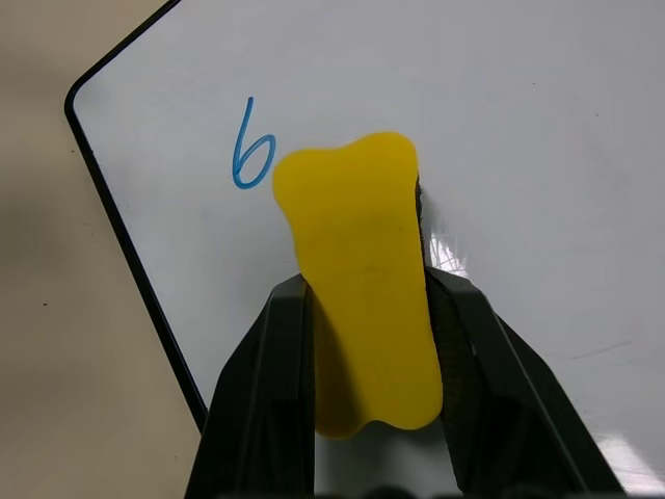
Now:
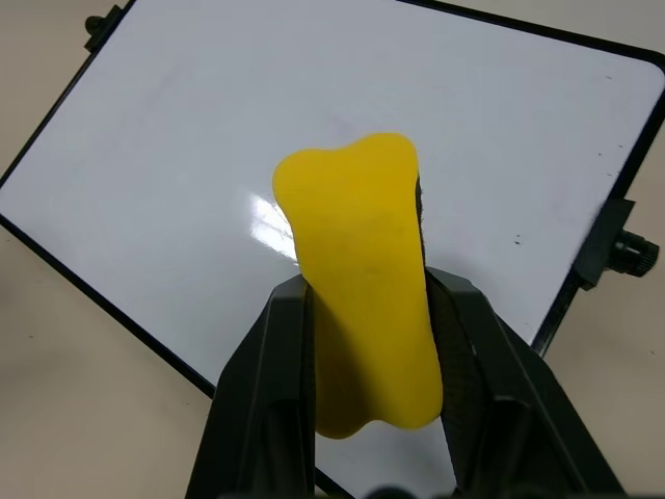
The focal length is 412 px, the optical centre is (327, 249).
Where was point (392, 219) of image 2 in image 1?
moved
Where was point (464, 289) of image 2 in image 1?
on the gripper
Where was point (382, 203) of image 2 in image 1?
moved
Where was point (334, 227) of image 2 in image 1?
moved
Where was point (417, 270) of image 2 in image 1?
moved
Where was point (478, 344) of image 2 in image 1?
on the gripper
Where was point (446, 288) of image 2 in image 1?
on the gripper
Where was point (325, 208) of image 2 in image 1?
moved
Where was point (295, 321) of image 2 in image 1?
on the gripper
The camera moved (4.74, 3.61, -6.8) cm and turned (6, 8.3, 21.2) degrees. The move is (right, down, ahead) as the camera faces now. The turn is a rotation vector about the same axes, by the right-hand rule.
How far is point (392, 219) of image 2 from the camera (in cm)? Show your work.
In image 1: it moved, so can't triangulate
Estimated depth ~ 8.5 cm
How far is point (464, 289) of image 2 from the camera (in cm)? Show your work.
In image 1: it moves with the camera, so can't triangulate
Estimated depth ~ 8.1 cm
